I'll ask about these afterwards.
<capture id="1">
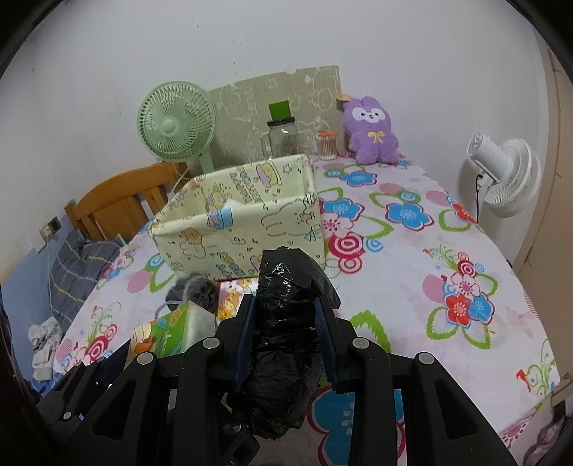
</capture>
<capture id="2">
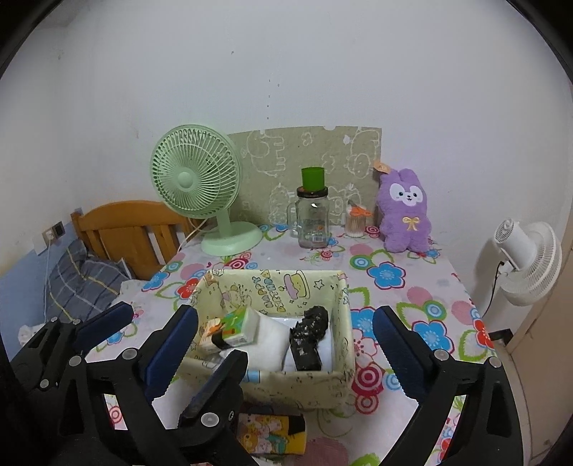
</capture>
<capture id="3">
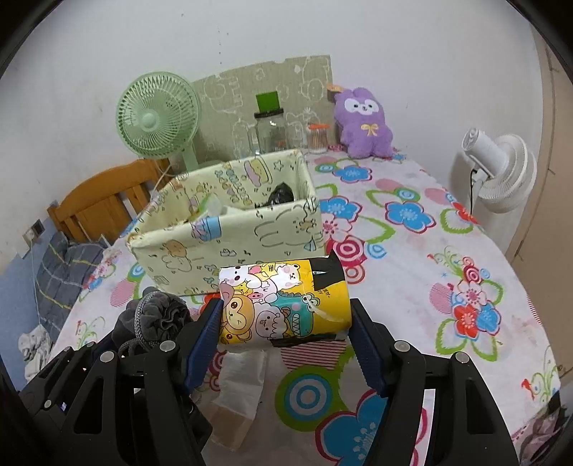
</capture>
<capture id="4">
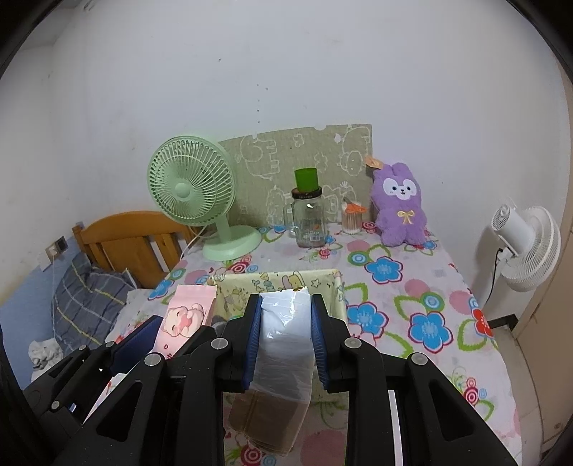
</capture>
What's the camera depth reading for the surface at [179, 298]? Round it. The depth is 0.15 m.
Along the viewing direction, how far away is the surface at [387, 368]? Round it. That's 0.07 m.
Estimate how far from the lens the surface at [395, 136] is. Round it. Around 0.48 m.
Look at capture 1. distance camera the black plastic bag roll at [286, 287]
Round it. Approximately 0.11 m.
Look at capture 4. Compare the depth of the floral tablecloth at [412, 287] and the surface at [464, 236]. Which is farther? The surface at [464, 236] is the more distant one.
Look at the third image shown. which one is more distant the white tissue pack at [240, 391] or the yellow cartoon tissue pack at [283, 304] The white tissue pack is the farther one.
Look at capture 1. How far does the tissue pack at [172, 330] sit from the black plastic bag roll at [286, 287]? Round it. About 0.07 m, straight-line.
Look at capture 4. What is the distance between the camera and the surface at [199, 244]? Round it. Roughly 0.64 m from the viewpoint.
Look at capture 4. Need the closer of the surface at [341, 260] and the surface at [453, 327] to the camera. It looks like the surface at [453, 327] is nearer.
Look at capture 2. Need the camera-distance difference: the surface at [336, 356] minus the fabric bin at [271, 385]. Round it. Close to 0.05 m.
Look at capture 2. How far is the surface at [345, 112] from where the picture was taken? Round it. Roughly 0.47 m.
